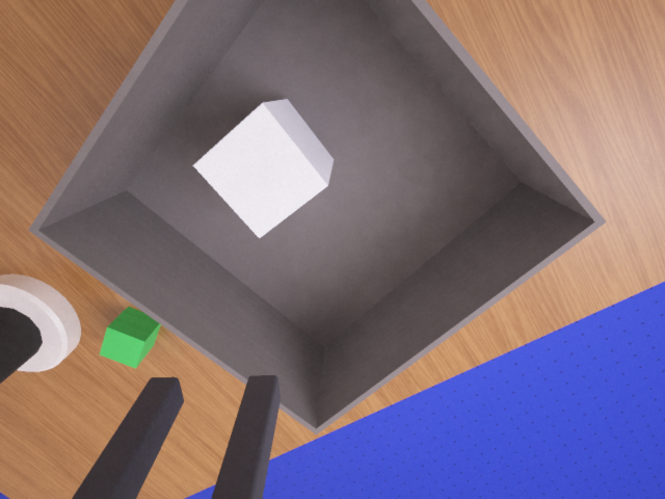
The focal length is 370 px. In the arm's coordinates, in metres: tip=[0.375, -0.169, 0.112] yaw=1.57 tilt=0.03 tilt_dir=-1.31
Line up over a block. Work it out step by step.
Block: at (267, 165)
Where the gripper would land: (309, 178)
Error right in the image: about -0.012 m
Error up in the image: about 0.025 m
Image right, in the arm's axes = (cos(yaw), sin(yaw)) = (cos(1.57), sin(1.57)) = (0.001, 1.000)
Image up, in the arm's axes = (-sin(yaw), cos(yaw)) = (-1.000, 0.001)
Move = error right * image right + error up * image up = -0.012 * (0.001, 1.000) + 0.025 * (-1.000, 0.001) = (-0.025, -0.012) m
Target = tip + move = (0.375, -0.169) + (-0.025, -0.012) = (0.350, -0.181) m
Length of the move = sqrt((-0.025)^2 + (-0.012)^2) = 0.028 m
Lined up before moving (within 0.02 m)? 0.028 >= 0.02, so no
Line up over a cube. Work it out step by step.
Cube: at (130, 337)
Where the gripper would land: (309, 178)
Error right in the image: about -0.147 m
Error up in the image: about -0.117 m
Image right, in the arm's axes = (cos(yaw), sin(yaw)) = (cos(1.57), sin(1.57)) = (0.001, 1.000)
Image up, in the arm's axes = (-sin(yaw), cos(yaw)) = (-1.000, 0.001)
Move = error right * image right + error up * image up = -0.147 * (0.001, 1.000) + (-0.117) * (-1.000, 0.001) = (0.117, -0.147) m
Target = tip + move = (0.375, -0.169) + (0.117, -0.147) = (0.492, -0.316) m
Length of the move = sqrt(0.117^2 + (-0.147)^2) = 0.188 m
Lined up before moving (within 0.02 m)? 0.188 >= 0.02, so no
